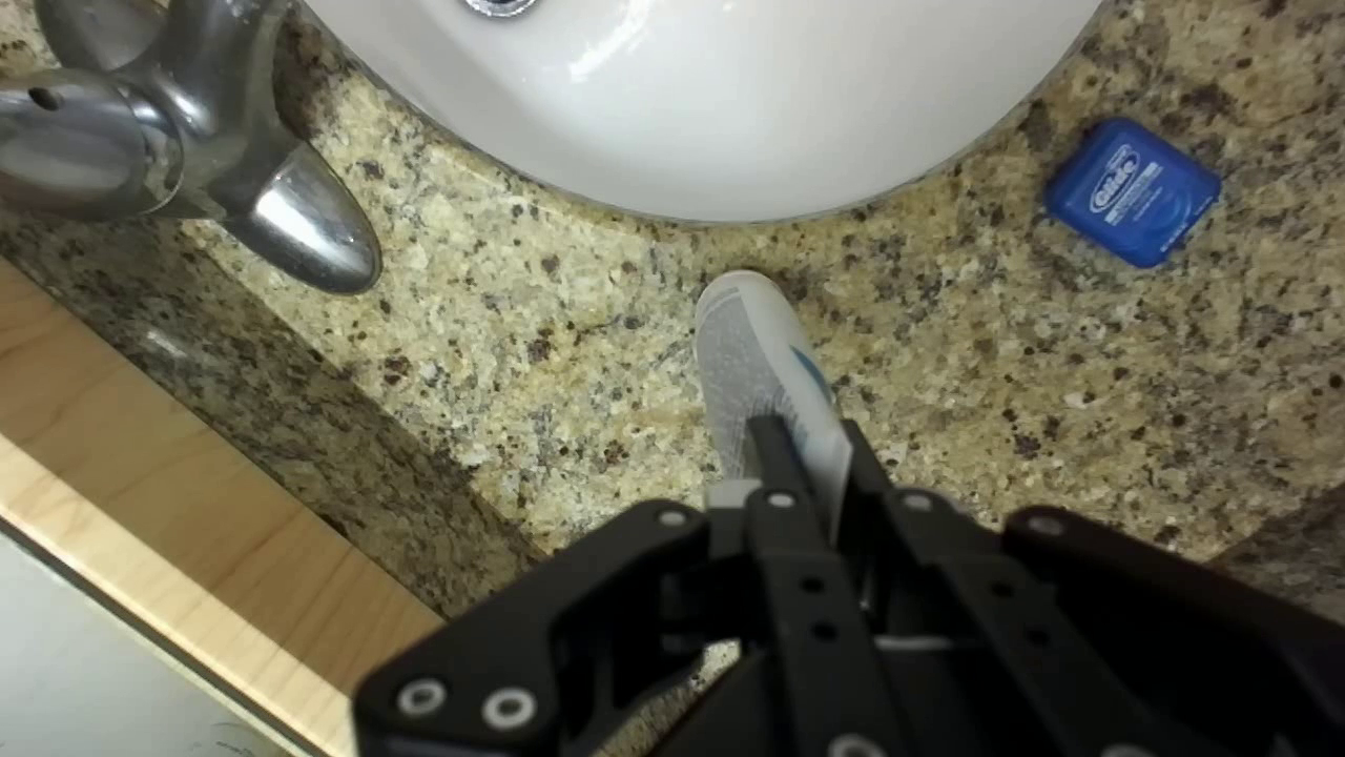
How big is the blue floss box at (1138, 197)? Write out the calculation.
Physical span ≈ 4.9 cm
Endpoints: (1075, 155), (1187, 230)
Span in the image = √((1187 - 1075)² + (230 - 155)²) = 135 px
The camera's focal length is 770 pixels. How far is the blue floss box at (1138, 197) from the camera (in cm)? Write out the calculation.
Depth = focal length · physical span / span in the image = 770 · 4.9 / 135 = 27.9 cm
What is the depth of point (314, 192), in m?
0.317
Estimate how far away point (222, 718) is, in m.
0.454
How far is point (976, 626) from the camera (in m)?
0.091
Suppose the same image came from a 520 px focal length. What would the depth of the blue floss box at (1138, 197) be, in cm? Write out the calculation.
Depth = focal length · physical span / span in the image = 520 · 4.9 / 135 = 18.9 cm
